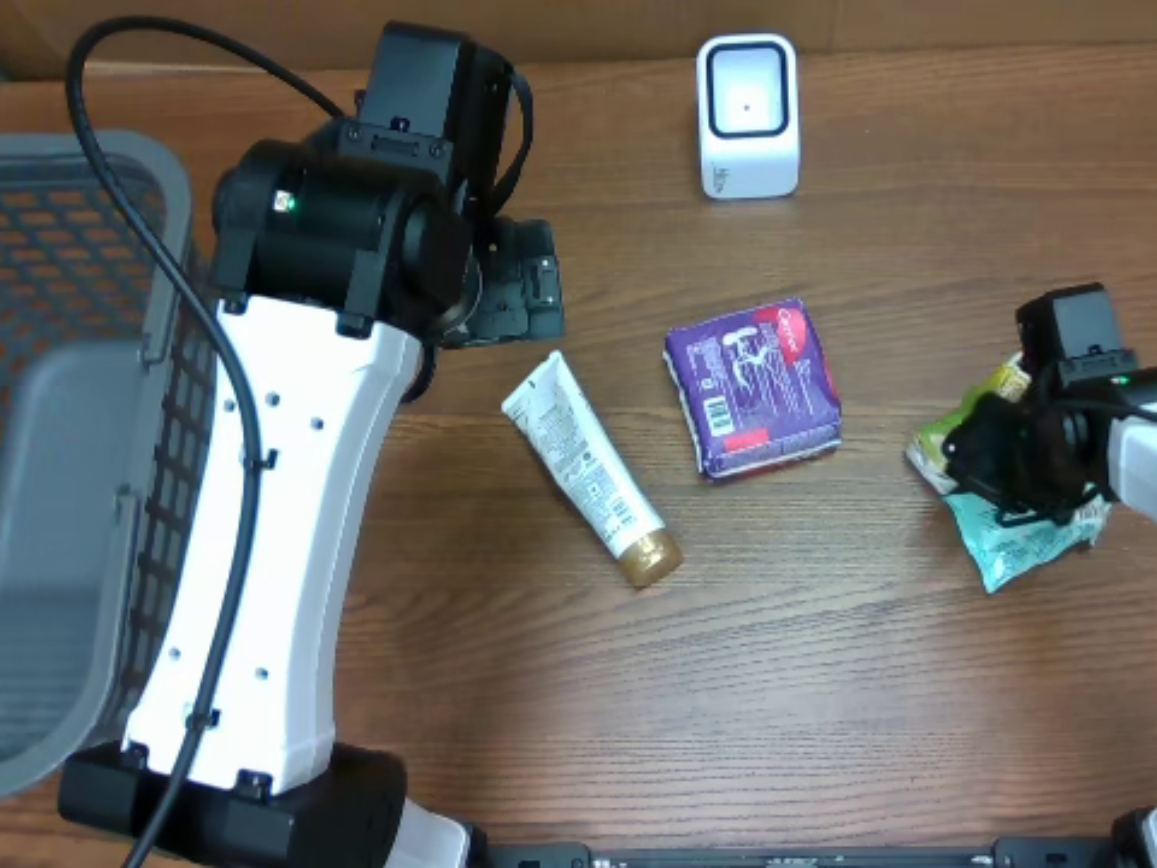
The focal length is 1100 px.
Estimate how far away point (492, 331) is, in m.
0.59
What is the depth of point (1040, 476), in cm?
75.5
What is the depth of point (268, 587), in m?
0.40
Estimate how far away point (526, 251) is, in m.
0.62
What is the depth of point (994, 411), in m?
0.81
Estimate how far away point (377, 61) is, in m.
0.47
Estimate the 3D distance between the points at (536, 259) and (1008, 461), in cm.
37.3
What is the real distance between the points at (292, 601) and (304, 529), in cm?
2.7
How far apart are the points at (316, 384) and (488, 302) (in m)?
0.20
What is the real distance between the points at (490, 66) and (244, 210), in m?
0.14
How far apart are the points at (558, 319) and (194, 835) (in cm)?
31.1
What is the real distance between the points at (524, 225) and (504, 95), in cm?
12.5
